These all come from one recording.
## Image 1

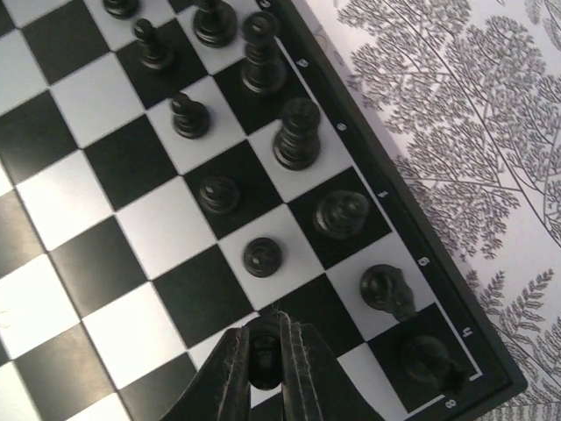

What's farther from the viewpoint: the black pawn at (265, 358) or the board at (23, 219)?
the board

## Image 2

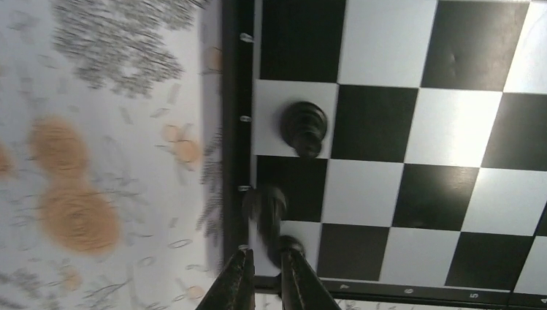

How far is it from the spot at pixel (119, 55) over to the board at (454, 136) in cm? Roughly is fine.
~15 cm

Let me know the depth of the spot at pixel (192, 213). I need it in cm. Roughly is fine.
~17 cm

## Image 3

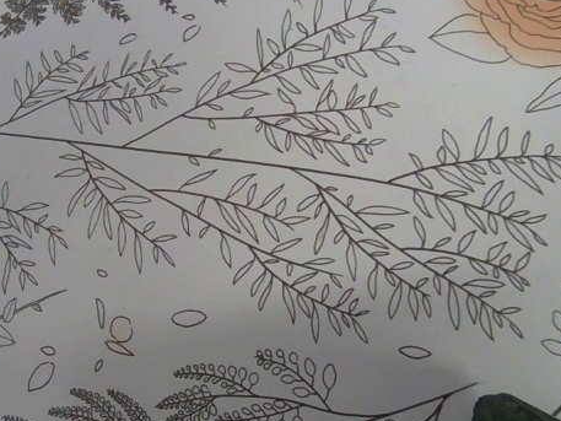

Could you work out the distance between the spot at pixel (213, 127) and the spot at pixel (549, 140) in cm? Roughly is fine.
~7 cm

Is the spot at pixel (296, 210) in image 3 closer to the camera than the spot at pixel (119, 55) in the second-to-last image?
yep

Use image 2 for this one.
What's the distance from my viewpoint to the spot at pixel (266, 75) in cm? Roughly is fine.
~12 cm

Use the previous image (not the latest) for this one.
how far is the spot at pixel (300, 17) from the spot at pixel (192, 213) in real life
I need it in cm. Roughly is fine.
~11 cm

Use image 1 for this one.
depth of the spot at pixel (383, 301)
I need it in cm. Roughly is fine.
~13 cm

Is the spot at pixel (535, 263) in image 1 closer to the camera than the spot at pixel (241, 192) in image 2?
nope

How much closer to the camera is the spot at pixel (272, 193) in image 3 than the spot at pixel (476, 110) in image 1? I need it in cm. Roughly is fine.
6 cm

